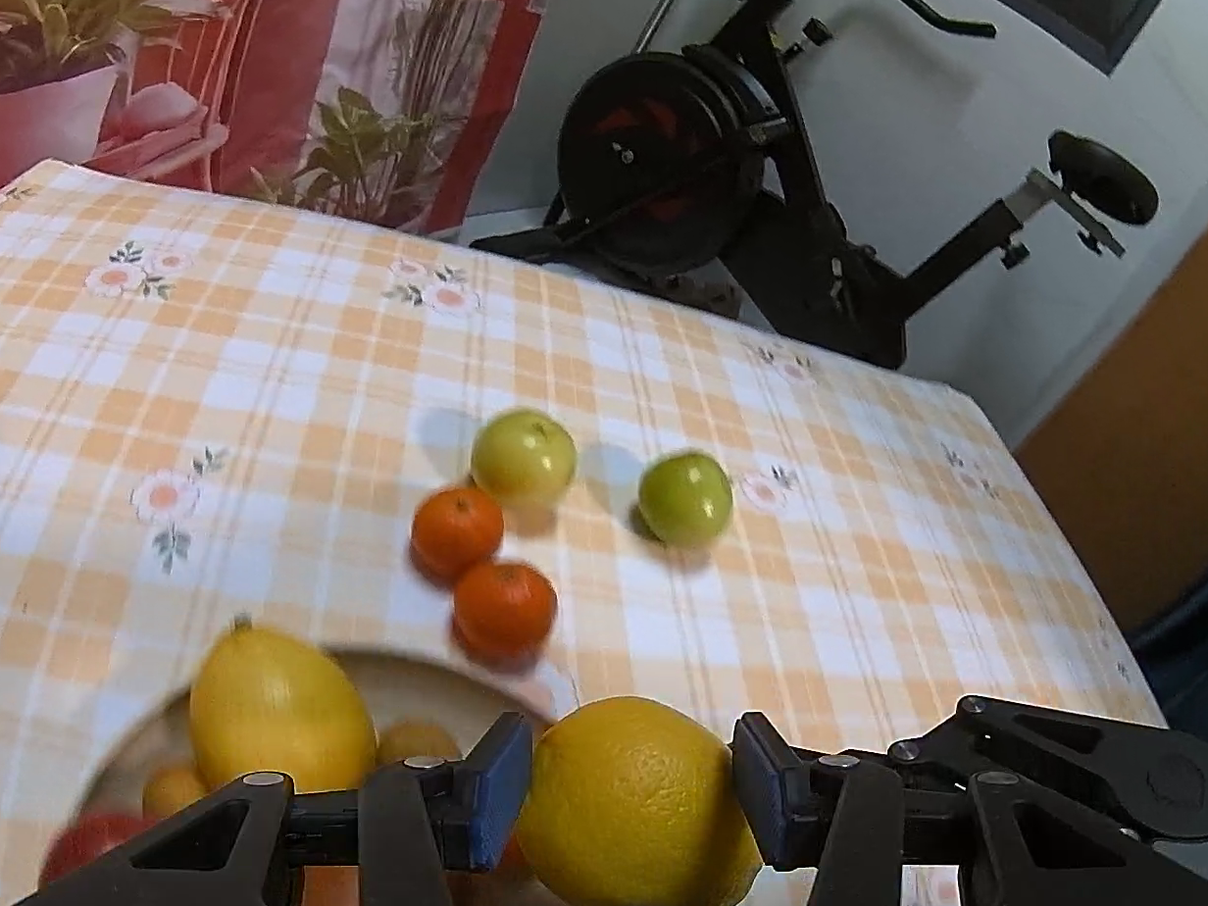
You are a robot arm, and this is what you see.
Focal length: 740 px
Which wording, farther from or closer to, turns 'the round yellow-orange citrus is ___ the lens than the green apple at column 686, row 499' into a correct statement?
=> Closer to
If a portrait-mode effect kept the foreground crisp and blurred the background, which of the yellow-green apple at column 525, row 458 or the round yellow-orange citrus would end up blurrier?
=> The yellow-green apple
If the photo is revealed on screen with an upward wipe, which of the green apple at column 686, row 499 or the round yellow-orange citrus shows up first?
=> The round yellow-orange citrus
